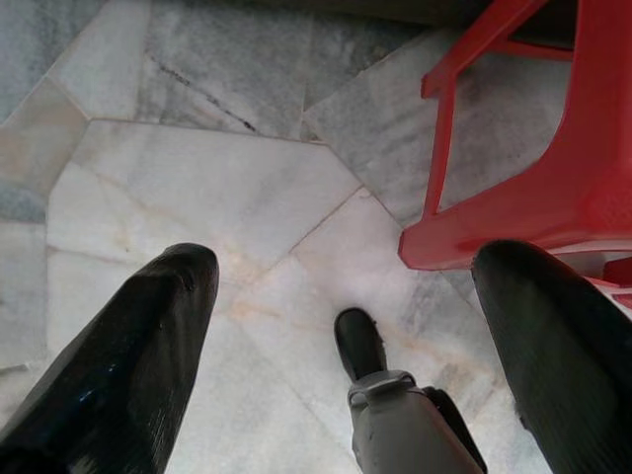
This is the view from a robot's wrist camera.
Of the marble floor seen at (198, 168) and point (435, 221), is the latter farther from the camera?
No
